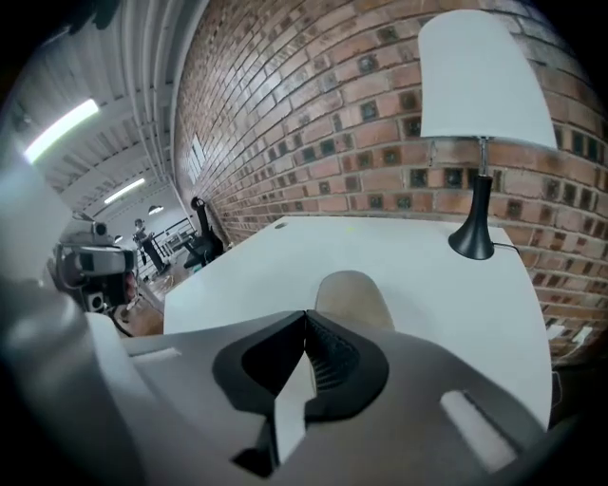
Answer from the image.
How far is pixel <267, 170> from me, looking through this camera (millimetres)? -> 620 millimetres
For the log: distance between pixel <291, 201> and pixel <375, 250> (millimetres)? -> 447 millimetres
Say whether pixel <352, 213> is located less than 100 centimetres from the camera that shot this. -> yes
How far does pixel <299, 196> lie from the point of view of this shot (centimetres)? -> 57.5 centimetres
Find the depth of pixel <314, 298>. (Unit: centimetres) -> 23.3 centimetres
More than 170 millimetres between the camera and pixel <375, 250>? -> yes
